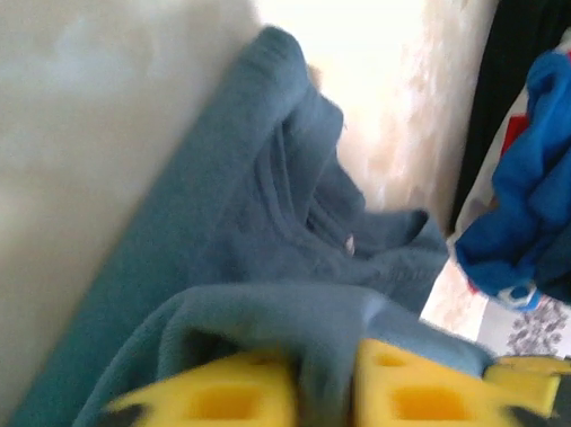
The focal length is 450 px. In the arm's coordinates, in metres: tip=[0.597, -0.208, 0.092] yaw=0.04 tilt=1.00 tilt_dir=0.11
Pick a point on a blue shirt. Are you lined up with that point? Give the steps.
Blue shirt: pixel (275, 228)
Where the gripper would land, going straight down: (159, 280)
Error right in the image ≈ 0.053 m
Error up in the image ≈ -0.007 m (measured in the arm's xy plane; from this camera angle, the point appears above the landing spot)
Image right, in the arm's axes = (cos(yaw), sin(yaw)) = (cos(0.04), sin(0.04)) = (0.999, 0.040)
Image up, in the arm's axes = (-sin(yaw), cos(yaw)) = (-0.040, 0.999)
Move = error right × image right + error up × image up = 0.053 × (0.999, 0.040) + (-0.007) × (-0.040, 0.999) = (0.053, -0.005) m
Goal = tip + move = (0.597, -0.208) + (0.053, -0.005) = (0.650, -0.213) m
Length of the move = √(0.053² + (-0.005)²) = 0.053 m
Lined up (within 0.02 m)? 0.053 ≥ 0.02, so no
